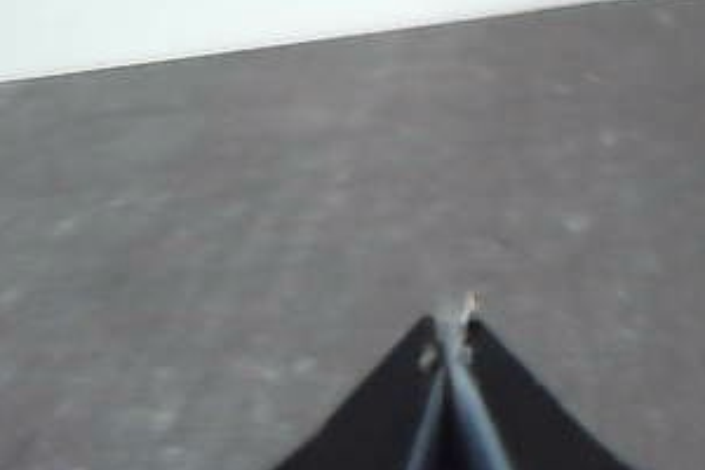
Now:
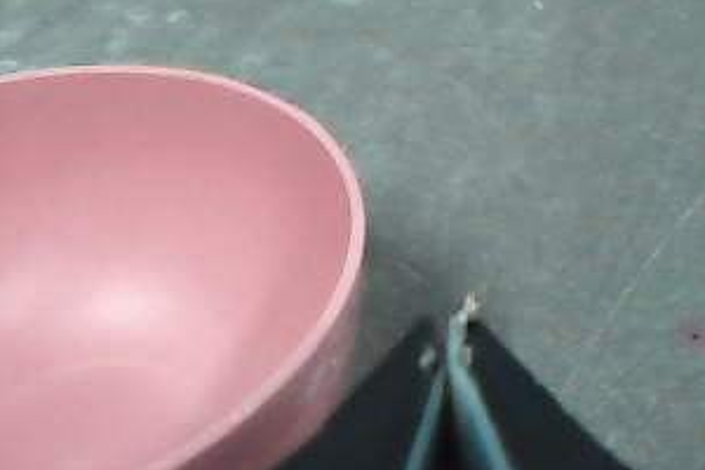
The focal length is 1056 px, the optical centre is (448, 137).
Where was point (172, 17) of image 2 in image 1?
[300, 368]
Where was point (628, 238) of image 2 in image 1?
out of view
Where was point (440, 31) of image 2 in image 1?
[541, 345]
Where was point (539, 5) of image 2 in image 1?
[622, 297]
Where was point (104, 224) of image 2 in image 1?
out of view
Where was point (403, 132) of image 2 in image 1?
out of view
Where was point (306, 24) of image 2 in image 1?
hidden
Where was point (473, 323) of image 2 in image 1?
on the gripper
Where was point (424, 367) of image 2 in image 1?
on the gripper
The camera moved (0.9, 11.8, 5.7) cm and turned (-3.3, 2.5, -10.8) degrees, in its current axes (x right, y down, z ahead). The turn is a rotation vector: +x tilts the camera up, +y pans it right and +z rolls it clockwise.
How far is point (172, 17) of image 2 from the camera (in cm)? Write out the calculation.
Match in image 1: (300, 368)
Lens distortion: small
Corrected for the turn = (300, 368) rotated by (3.3, -2.5, 10.8) degrees = (220, 271)
Parallax in y = 271 − 17 = 254 px
Pixels from centre = 271 − 137 = 134 px
Depth = (focal length × move down − pixels from centre × move ahead) / parallax = (1056 × 11.8 − 134 × 5.7) / 254 = (12460.8 − 763.8) / 254 = 11697 / 254 = 46.1 cm
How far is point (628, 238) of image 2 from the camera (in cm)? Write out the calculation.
Match in image 1: out of view, so can't triangulate
Depth ≈ 33.2 cm
